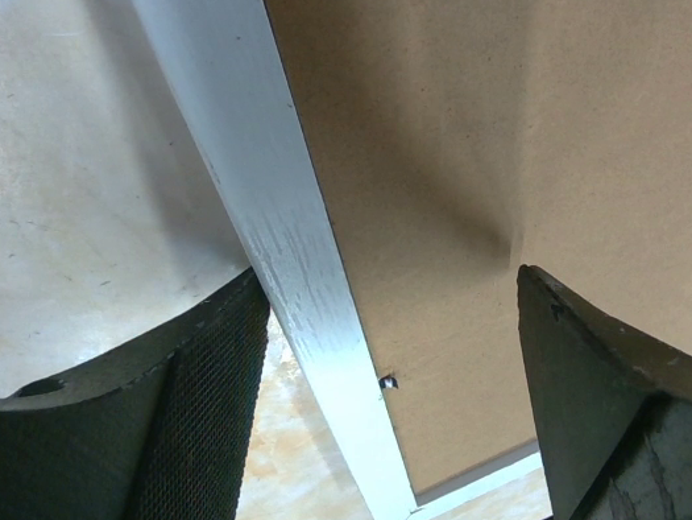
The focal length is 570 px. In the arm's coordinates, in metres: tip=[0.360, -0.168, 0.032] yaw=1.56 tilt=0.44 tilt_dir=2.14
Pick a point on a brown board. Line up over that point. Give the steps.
Brown board: at (617, 78)
Going straight down, the gripper lands at: (395, 281)
Error right in the image: about 0.052 m
Error up in the image: about 0.051 m
Image right, in the arm's axes = (cos(yaw), sin(yaw)) = (cos(1.56), sin(1.56)) = (0.011, 1.000)
Image up, in the arm's axes = (-sin(yaw), cos(yaw)) = (-1.000, 0.011)
Move = error right * image right + error up * image up = 0.052 * (0.011, 1.000) + 0.051 * (-1.000, 0.011) = (-0.050, 0.053) m
Goal = tip + move = (0.360, -0.168) + (-0.050, 0.053) = (0.310, -0.115) m
Length of the move = sqrt((-0.050)^2 + 0.053^2) = 0.073 m
Already lined up (within 0.02 m)? 0.073 >= 0.02, so no
